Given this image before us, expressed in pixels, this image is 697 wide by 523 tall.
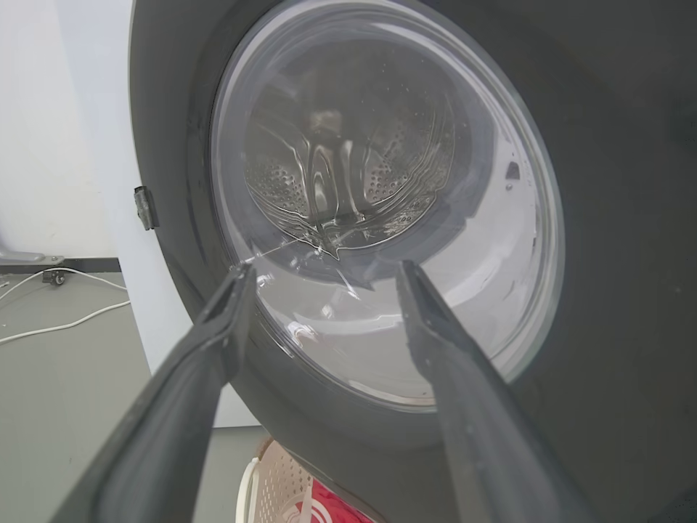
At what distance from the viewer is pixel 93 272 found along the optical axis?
106.9 cm

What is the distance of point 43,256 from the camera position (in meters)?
1.005

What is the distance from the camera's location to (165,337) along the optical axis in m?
0.507

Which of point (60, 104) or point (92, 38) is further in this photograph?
point (60, 104)

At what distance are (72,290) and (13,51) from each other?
0.629 meters

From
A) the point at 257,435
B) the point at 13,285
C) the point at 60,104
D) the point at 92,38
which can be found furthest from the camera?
the point at 13,285

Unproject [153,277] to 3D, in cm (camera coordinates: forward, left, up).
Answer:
(45.5, 25.6, -2.1)

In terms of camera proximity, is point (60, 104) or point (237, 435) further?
point (60, 104)

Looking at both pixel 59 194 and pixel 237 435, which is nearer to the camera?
pixel 237 435

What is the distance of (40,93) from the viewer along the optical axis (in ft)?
2.640

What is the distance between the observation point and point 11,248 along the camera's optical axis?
3.260ft

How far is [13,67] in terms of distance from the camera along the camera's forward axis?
2.517 ft

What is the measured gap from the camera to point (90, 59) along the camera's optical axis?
32.8 cm

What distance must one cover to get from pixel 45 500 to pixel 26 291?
718 mm

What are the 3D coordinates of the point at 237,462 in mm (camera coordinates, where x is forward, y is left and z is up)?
(596, 189, -339)

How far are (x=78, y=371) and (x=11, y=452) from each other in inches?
7.57

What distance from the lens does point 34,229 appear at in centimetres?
97.6

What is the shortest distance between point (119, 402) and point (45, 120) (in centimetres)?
72.9

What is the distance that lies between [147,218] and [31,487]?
52.8 centimetres

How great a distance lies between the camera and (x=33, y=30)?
73.7 centimetres

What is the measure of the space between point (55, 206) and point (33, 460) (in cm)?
69.1

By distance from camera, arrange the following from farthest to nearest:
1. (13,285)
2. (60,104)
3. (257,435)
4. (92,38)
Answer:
(13,285) → (60,104) → (257,435) → (92,38)

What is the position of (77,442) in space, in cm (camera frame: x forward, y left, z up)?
(60.8, 48.6, -32.5)
